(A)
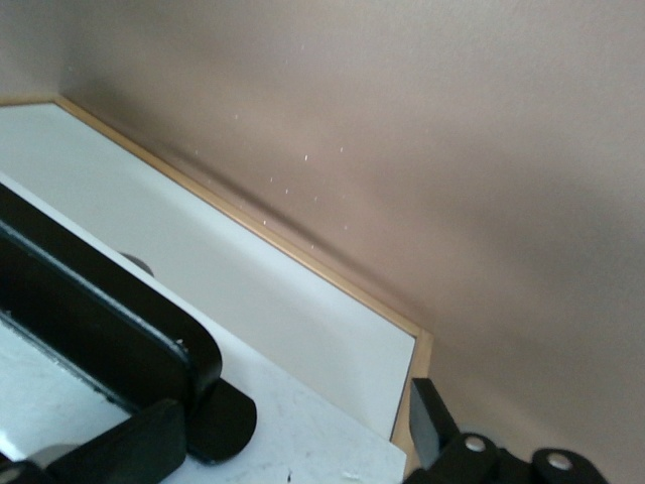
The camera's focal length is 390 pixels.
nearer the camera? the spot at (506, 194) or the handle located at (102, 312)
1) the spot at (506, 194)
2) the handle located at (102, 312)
2) the handle located at (102, 312)
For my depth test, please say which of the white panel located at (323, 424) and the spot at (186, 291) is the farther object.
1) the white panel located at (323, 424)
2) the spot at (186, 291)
2) the spot at (186, 291)
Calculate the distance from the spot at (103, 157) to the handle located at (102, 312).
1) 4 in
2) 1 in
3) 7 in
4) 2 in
3) 7 in
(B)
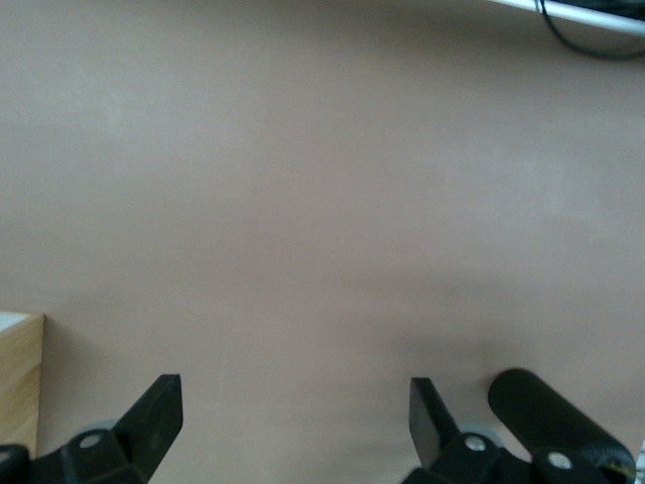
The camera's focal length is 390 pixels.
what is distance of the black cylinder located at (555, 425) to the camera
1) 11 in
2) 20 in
2) 20 in
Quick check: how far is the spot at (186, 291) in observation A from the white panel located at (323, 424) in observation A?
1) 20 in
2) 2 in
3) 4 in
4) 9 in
3) 4 in
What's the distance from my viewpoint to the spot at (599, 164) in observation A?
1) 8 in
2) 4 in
1) 8 in
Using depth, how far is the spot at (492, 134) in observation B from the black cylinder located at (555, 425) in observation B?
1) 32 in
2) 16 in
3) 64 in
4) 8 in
2) 16 in
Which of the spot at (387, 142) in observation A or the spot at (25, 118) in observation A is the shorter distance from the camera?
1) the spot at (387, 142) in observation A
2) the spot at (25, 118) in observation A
1) the spot at (387, 142) in observation A
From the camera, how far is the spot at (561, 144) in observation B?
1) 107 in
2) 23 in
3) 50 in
2) 23 in
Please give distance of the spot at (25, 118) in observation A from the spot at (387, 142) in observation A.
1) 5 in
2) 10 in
2) 10 in
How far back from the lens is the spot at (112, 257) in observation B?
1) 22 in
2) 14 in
1) 22 in
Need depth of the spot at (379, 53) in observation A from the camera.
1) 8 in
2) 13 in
1) 8 in
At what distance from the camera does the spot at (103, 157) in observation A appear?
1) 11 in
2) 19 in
1) 11 in
